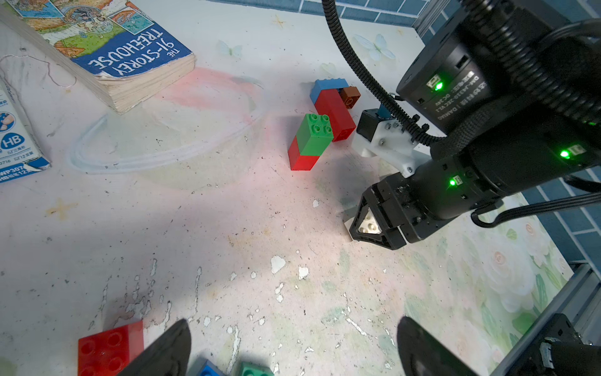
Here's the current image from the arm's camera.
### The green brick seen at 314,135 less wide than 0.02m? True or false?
false

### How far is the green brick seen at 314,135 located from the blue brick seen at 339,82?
approximately 0.178m

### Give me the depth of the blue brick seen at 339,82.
approximately 0.373m

